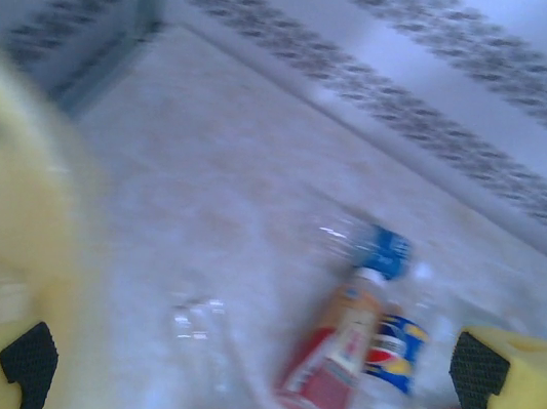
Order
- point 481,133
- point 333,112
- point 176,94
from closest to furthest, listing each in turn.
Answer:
point 176,94 < point 481,133 < point 333,112

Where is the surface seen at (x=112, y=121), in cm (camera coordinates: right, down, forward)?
(-20.4, -10.5, 49.5)

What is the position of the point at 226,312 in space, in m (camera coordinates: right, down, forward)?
(-0.052, 0.118, 0.444)

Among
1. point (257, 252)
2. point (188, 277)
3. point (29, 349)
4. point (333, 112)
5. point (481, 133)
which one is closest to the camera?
point (29, 349)

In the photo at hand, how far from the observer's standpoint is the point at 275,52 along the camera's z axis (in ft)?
2.00

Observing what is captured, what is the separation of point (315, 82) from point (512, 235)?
0.43m

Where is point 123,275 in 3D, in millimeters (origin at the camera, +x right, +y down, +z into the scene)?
(-158, 75, 419)

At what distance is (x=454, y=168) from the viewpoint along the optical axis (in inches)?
25.87

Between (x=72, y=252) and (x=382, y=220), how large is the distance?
512mm

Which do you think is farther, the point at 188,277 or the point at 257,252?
the point at 257,252

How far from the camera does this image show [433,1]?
0.48 m

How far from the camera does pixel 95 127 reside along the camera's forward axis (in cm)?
48.2

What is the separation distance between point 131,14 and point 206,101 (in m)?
0.19

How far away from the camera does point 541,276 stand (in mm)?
673

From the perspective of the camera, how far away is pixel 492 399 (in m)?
0.08

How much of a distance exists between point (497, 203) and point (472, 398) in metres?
0.67

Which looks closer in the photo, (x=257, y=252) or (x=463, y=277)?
(x=257, y=252)

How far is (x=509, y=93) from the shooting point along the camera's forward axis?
0.54 m

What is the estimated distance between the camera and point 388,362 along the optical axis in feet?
1.42

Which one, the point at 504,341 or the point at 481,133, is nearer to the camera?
the point at 504,341

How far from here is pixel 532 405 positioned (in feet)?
0.24

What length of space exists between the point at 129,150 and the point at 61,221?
0.37 meters

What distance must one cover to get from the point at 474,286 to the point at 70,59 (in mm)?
648
